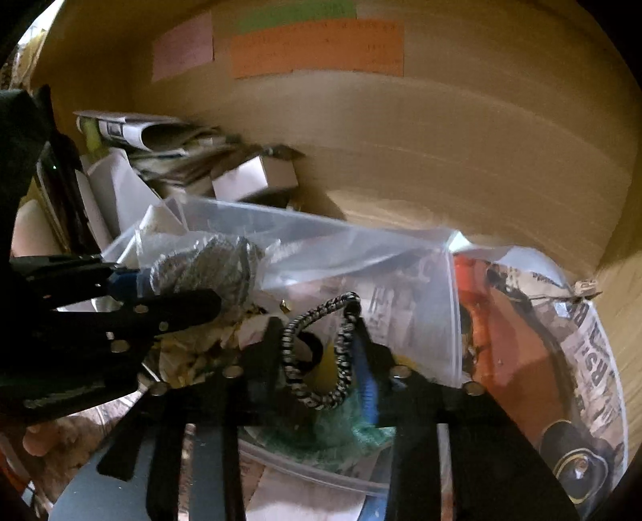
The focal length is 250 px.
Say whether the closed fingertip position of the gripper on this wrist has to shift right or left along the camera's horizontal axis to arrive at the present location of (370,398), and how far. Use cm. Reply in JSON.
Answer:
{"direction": "right", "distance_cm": 1.8}

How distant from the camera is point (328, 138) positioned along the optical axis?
0.826 ft

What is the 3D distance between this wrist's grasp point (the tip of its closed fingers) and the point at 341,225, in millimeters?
86

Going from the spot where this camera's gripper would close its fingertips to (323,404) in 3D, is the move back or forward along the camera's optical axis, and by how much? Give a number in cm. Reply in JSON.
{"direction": "back", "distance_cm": 3.2}

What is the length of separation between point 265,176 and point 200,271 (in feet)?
0.452

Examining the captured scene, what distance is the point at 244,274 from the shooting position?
14.8 cm

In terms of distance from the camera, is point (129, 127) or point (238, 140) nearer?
point (129, 127)

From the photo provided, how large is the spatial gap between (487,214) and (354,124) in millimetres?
177

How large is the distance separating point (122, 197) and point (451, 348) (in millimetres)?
335

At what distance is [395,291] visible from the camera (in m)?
0.228

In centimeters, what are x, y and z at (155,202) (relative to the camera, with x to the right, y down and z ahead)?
(-17.9, -7.2, 23.2)

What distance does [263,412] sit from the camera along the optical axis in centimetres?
7.0

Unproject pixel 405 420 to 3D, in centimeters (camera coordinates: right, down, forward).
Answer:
(2.6, 4.5, 5.8)

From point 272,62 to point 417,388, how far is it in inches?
12.53

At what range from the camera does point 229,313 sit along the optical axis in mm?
141

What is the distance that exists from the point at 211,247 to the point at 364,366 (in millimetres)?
106

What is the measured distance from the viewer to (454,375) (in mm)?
95

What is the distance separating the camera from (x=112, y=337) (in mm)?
68

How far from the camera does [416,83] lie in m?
0.176

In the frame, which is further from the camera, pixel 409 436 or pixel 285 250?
pixel 285 250

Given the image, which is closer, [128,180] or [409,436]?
[409,436]

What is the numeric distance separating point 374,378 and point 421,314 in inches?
5.76

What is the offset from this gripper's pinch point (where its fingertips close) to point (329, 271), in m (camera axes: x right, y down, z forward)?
(0.013, -0.031, 0.114)

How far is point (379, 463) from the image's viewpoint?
4.61 inches

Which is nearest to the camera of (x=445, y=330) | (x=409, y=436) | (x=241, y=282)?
(x=409, y=436)

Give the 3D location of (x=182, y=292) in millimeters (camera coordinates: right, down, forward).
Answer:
(-67, 13, 112)

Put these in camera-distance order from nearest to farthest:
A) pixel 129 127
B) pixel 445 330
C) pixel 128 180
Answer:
pixel 445 330
pixel 129 127
pixel 128 180
